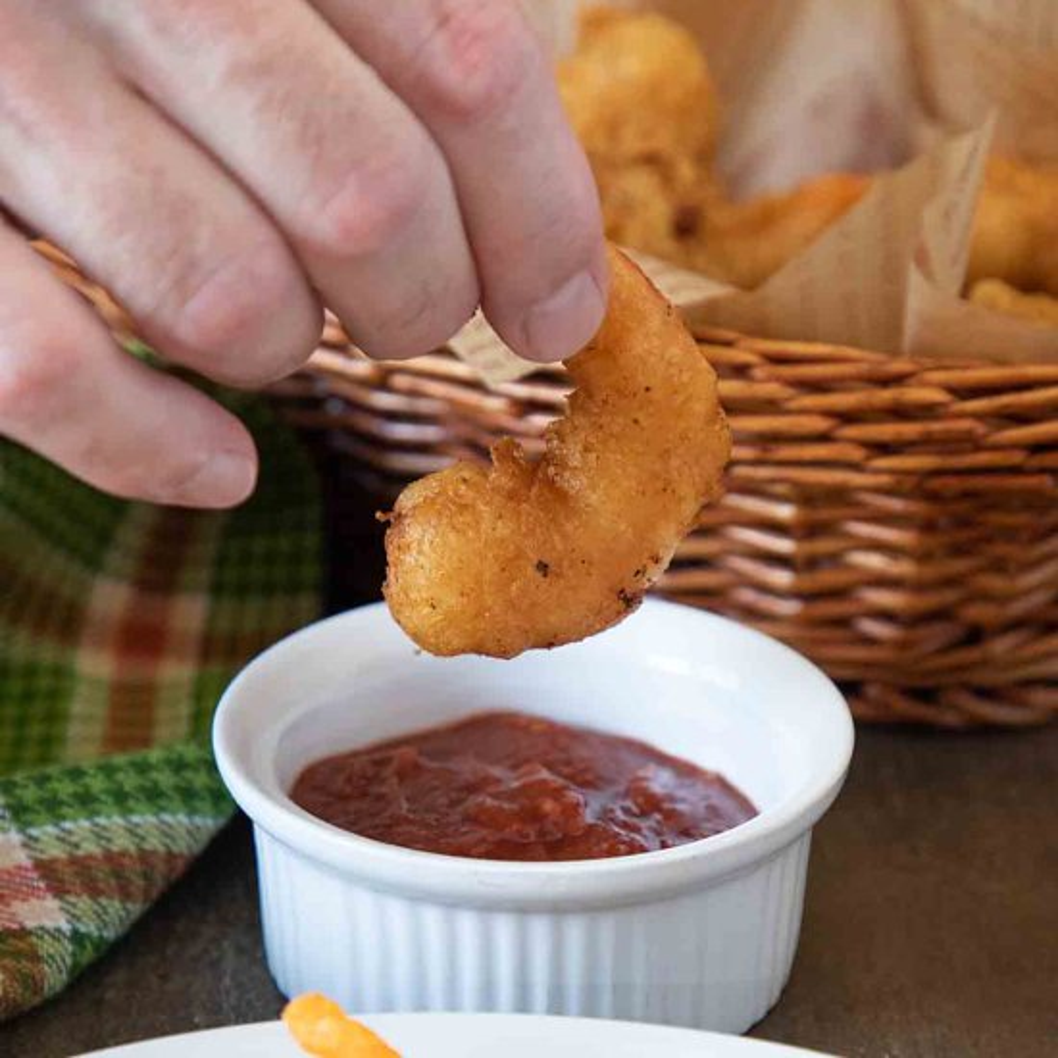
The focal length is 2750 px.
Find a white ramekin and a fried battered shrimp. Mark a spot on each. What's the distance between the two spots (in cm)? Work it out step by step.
White ramekin: at (543, 914), depth ≈ 32.6 cm
Fried battered shrimp: at (570, 497), depth ≈ 31.6 cm
Offset in the image plane ≈ 4.9 cm
Depth offset = 32.6 − 31.6 = 1.0 cm
Distance = √(offset in the image plane² + depth offset²) = √(4.9² + 1.0²) = 5.0 cm
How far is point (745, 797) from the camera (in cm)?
35.9
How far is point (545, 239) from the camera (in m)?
0.27
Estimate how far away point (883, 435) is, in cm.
37.9
